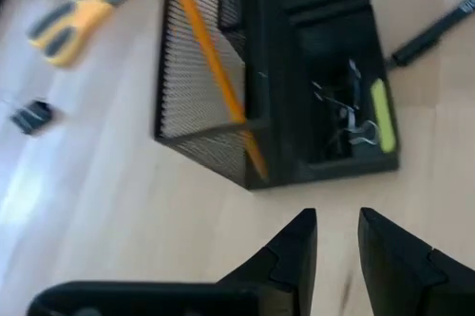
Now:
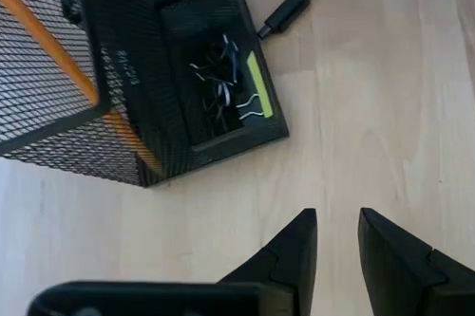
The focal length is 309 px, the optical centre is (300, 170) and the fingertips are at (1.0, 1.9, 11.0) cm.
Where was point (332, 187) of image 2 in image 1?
[436, 227]
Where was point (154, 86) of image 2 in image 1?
[283, 101]
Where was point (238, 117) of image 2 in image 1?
[348, 140]
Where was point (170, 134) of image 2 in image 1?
[283, 146]
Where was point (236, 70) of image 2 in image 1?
[358, 96]
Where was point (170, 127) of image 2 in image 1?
[285, 140]
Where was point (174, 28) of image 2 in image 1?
[306, 49]
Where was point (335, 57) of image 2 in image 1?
[458, 97]
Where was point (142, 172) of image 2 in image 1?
[249, 173]
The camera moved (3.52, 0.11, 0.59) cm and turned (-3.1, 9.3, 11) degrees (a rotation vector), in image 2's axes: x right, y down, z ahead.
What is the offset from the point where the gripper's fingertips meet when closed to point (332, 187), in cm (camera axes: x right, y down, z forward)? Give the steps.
Match in image 1: (436, 227)
Lens distortion: small
With the camera's turn undone = (436, 227) rotated by (3.1, -9.3, -11) degrees = (385, 187)
Shift in x = 385 - 332 = 53 px
Pixels from centre = 385 - 300 = 85 px
Depth = (focal length * move right - pixels from centre * move ahead) / shift = (309 * 3.52 - 85 * 0.59) / 53 = (1087.68 - 50.15) / 53 = 1037.53 / 53 = 19.6 cm
Right of the camera = (x - centre x) * depth / focal length = (332 - 300) * 19.6 / 309 = 2.0 cm
Down from the camera = (y - centre y) * depth / focal length = (187 - 170) * 19.6 / 309 = 1.1 cm
From the fingertips = (right, down, depth) - fingertips = (2.0, 1.1, 19.6) - (1.0, 1.9, 11.0) = (1.0, -0.8, 8.6) cm
Between the fingers? no
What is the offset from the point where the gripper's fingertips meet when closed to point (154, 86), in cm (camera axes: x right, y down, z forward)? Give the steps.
Match in image 1: (283, 101)
Lens distortion: small
With the camera's turn undone = (283, 101) rotated by (3.1, -9.3, -11) degrees = (216, 91)
Shift in x = 216 - 154 = 62 px
Pixels from centre = 216 - 300 = -84 px
Depth = (focal length * move right - pixels from centre * move ahead) / shift = (309 * 3.52 - (-84) * 0.59) / 62 = (1087.68 - (-49.56)) / 62 = 1137.24 / 62 = 18.3 cm
Right of the camera = (x - centre x) * depth / focal length = (154 - 300) * 18.3 / 309 = -8.6 cm
Down from the camera = (y - centre y) * depth / focal length = (86 - 170) * 18.3 / 309 = -5.0 cm
From the fingertips = (right, down, depth) - fingertips = (-8.6, -5.0, 18.3) - (1.0, 1.9, 11.0) = (-9.6, -6.9, 7.3) cm
Between the fingers? no
